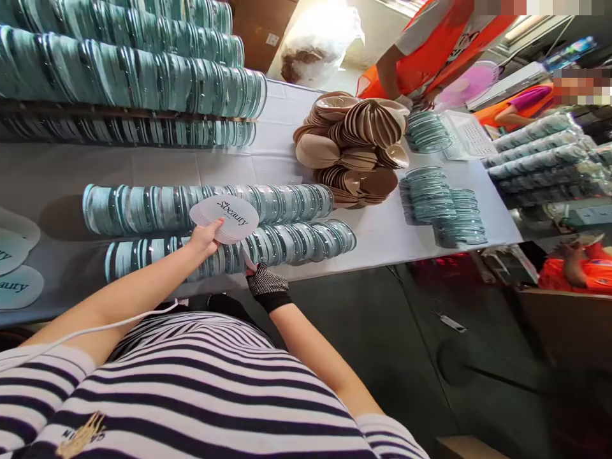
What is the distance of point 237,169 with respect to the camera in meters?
0.70

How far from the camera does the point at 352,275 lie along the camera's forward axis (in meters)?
1.86

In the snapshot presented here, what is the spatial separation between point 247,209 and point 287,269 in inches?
12.97

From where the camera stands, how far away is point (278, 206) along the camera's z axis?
61.3 cm

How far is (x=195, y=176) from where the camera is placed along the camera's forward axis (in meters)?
0.60

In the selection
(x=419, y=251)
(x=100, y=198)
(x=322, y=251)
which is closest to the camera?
(x=100, y=198)

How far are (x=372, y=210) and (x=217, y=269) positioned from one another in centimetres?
76.3

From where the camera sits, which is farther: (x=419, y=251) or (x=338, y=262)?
(x=419, y=251)

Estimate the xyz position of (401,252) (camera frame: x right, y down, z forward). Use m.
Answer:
(0.377, 0.123, 0.959)

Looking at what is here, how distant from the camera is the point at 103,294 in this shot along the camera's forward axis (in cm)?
22.4

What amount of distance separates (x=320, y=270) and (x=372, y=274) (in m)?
1.37

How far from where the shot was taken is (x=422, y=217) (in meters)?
1.10

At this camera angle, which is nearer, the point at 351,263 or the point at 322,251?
the point at 322,251

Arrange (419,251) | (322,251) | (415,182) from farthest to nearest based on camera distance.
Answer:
(415,182), (419,251), (322,251)

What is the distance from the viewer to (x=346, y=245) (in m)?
0.69

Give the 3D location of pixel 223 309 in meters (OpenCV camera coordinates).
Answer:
(-0.482, 0.625, 1.117)

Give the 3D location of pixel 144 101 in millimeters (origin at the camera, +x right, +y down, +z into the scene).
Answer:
(-392, -420, 404)

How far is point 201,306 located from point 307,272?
0.84 meters

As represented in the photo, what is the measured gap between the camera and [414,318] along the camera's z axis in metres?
2.24

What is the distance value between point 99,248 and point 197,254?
12.34 inches

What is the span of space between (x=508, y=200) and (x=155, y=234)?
2.34m

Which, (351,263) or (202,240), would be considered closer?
(202,240)

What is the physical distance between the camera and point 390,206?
1.04 meters
